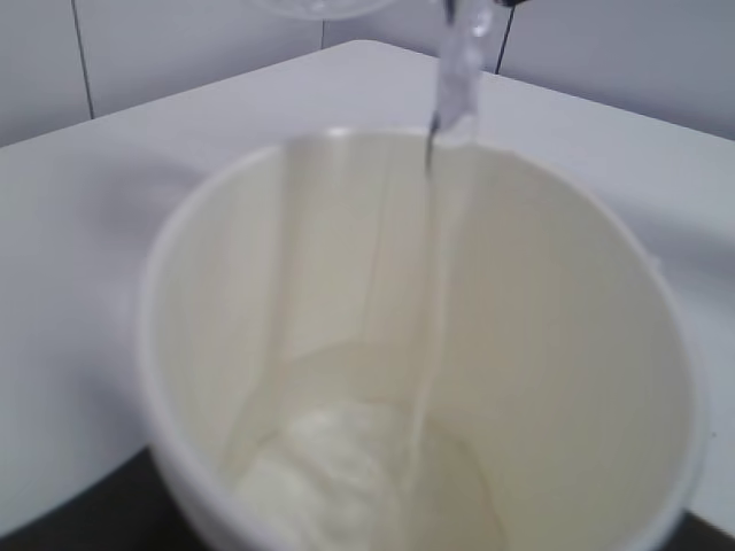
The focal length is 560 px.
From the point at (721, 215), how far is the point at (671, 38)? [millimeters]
247 millimeters.
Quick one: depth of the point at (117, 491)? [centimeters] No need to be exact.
8 centimeters.
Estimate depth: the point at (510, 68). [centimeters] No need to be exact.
66 centimeters.
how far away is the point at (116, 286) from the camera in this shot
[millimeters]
266 millimeters.
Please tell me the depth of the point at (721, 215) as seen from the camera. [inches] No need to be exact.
16 inches.
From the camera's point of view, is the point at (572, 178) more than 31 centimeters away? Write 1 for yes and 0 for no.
1
